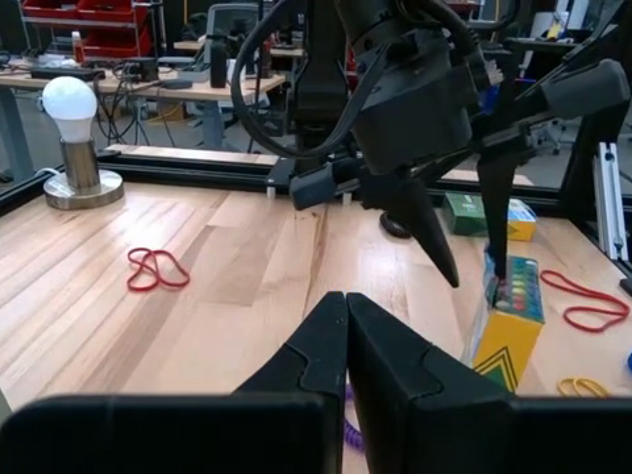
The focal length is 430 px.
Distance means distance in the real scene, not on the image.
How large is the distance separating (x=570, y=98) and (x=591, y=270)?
1.078ft

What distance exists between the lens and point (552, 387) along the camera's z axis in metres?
0.31

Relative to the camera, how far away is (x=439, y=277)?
0.44 m

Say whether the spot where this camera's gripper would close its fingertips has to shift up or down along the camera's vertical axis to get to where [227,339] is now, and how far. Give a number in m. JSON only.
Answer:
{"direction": "down", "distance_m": 0.061}

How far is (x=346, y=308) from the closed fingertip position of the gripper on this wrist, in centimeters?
1.7

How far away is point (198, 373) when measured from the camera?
30.5 cm

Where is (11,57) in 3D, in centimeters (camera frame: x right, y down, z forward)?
(-162.5, -95.8, 222.2)

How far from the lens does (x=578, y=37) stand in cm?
331.3

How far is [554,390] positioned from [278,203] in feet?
1.28

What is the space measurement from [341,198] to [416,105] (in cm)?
42.9

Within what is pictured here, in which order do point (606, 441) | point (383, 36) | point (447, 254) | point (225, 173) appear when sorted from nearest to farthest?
point (606, 441) < point (383, 36) < point (447, 254) < point (225, 173)

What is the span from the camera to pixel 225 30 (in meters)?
2.36

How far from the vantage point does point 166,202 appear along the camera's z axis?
575mm

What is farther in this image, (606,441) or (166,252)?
(166,252)

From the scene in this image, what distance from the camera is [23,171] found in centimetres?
245.5

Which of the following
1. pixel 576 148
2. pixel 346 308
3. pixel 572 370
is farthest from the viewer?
pixel 576 148

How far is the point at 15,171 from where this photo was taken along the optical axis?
2.45 m

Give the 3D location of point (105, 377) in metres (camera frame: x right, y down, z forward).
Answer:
(-0.149, 0.099, 0.296)

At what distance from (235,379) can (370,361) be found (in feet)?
0.81

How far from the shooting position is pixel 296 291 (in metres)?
0.40

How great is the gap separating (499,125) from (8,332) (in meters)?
0.38

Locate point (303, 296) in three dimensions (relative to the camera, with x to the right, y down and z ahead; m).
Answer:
(-0.012, 0.056, 0.395)

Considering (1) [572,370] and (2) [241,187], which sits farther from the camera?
(2) [241,187]

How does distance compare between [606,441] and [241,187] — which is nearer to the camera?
[606,441]

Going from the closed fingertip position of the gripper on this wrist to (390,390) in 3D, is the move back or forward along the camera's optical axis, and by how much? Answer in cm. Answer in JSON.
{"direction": "back", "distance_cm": 4.3}

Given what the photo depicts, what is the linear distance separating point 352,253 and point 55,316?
0.950 ft

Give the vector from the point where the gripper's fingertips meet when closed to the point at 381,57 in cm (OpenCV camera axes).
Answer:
(2.5, -11.2, 10.8)
